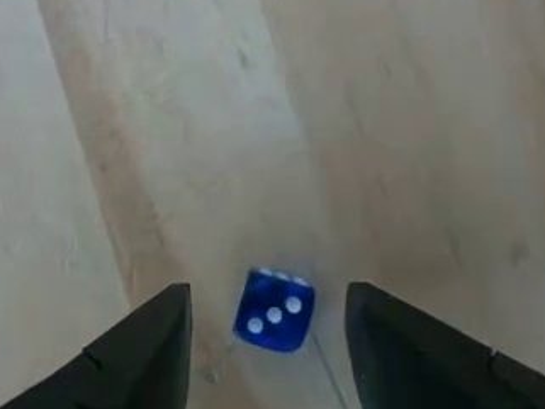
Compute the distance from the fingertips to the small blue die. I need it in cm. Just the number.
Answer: 0.6
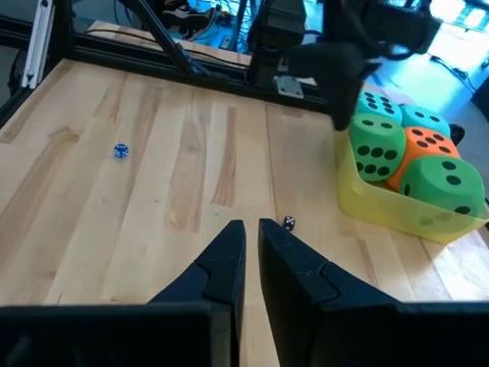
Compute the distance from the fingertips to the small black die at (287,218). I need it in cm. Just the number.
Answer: 32.8
